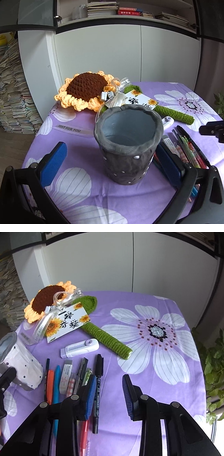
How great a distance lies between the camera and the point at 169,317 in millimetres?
276

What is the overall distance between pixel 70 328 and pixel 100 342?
0.244 feet

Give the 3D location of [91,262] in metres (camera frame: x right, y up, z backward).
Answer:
(-0.109, 0.452, -0.447)

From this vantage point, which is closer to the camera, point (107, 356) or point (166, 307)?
point (107, 356)

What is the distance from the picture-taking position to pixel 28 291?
0.534 m

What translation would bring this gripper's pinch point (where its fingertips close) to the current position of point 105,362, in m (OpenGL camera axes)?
(-0.009, 0.009, -0.067)

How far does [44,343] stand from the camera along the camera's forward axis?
228 mm

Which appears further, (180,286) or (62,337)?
(180,286)

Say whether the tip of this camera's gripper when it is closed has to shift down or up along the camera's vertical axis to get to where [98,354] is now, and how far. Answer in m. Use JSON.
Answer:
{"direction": "up", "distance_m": 0.023}

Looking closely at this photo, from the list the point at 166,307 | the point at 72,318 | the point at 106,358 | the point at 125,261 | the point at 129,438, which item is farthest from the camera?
the point at 125,261

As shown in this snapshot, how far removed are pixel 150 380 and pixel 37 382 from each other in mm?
207

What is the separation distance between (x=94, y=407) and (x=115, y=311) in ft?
0.809

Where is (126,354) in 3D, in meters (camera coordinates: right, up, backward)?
(0.026, -0.018, -0.182)

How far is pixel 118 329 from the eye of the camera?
0.248m

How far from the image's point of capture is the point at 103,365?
18.9 cm

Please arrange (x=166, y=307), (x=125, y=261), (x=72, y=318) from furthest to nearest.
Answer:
(x=125, y=261) > (x=166, y=307) > (x=72, y=318)

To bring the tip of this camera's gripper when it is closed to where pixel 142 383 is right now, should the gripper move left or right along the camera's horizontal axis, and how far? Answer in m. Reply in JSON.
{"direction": "right", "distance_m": 0.054}

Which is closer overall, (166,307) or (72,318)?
(72,318)

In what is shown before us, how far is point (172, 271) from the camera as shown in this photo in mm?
409

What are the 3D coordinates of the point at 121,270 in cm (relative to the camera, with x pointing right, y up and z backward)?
(5.4, 39.9, -47.6)

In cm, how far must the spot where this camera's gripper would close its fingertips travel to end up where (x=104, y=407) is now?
5.6

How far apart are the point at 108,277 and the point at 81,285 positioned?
0.593ft

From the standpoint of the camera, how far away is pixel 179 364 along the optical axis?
0.600 ft

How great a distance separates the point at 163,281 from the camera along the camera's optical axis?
473 mm

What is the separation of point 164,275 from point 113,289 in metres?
0.317

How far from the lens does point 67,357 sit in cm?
19.8

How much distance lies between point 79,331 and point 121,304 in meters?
0.158
